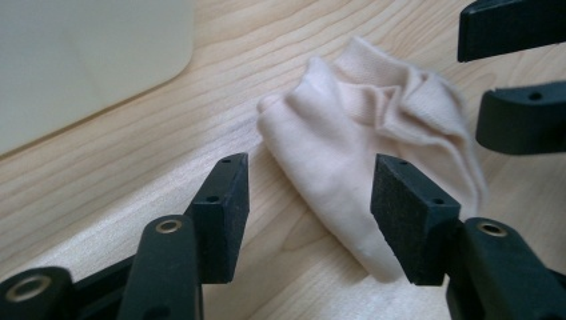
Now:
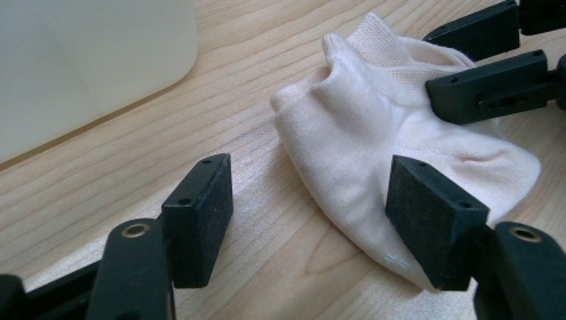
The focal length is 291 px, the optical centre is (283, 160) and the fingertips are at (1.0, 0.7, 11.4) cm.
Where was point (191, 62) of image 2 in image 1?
[187, 59]
